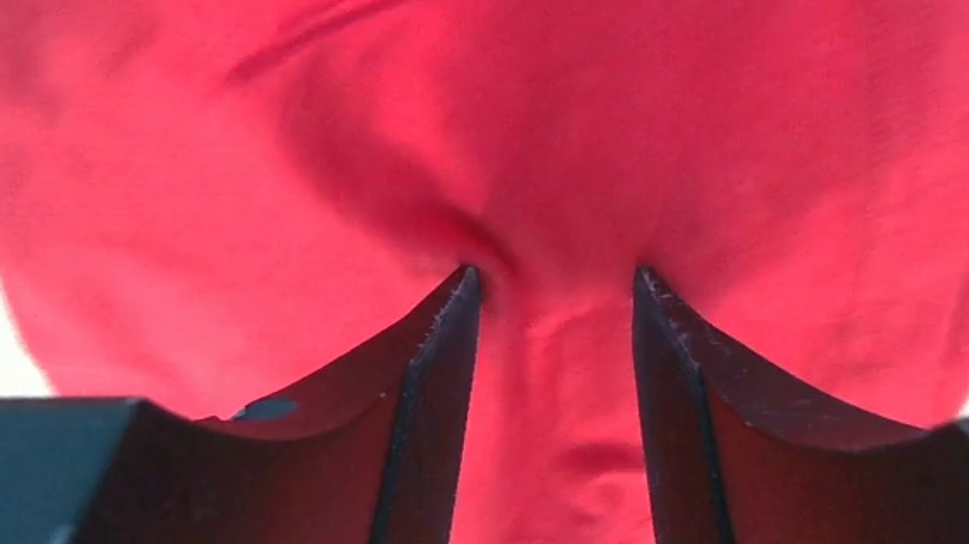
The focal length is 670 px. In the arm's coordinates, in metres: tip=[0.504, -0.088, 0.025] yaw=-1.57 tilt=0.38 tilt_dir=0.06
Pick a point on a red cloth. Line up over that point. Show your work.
Red cloth: pixel (683, 36)
Spot straight below the gripper: (554, 278)
Offset right in the image ≈ 0.024 m
Offset up in the image ≈ 0.055 m
Image right, in the arm's axes = (cos(yaw), sin(yaw)) = (cos(-1.57), sin(-1.57)) = (0.001, -1.000)
Image up, in the arm's axes = (-sin(yaw), cos(yaw)) = (1.000, 0.001)
Move = offset right * image right + offset up * image up = 0.024 * (0.001, -1.000) + 0.055 * (1.000, 0.001) = (0.055, -0.024) m
Target = tip + move = (0.504, -0.088) + (0.055, -0.024) = (0.559, -0.112) m
Distance to move = sqrt(0.055^2 + (-0.024)^2) = 0.060 m
Lined up to begin with (within 0.02 m)? 0.060 >= 0.02, so no
